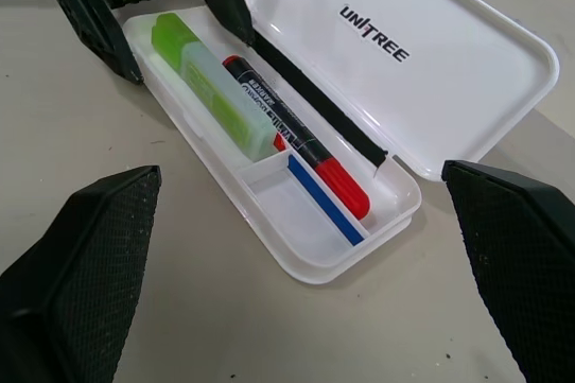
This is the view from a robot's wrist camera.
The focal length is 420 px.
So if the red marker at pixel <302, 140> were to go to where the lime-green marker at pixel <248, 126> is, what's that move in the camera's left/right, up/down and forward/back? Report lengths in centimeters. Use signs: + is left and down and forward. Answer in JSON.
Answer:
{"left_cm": 3.1, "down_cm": -0.7, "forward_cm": -1.4}
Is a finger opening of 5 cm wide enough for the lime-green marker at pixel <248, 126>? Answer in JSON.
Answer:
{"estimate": true}
